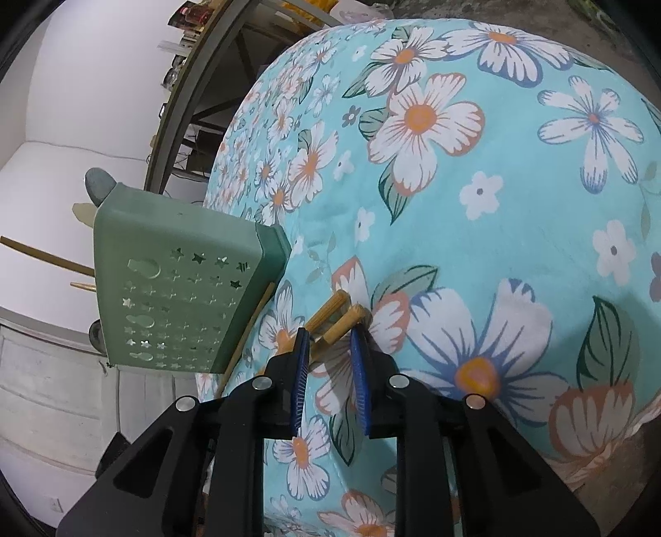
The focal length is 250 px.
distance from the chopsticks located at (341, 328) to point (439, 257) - 5.4 cm
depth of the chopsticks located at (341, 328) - 11.3 cm
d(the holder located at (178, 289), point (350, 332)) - 12.8 cm
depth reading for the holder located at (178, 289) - 16.2 cm
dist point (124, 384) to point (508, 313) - 183.3 cm
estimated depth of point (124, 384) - 110.4 cm
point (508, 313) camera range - 6.3 cm
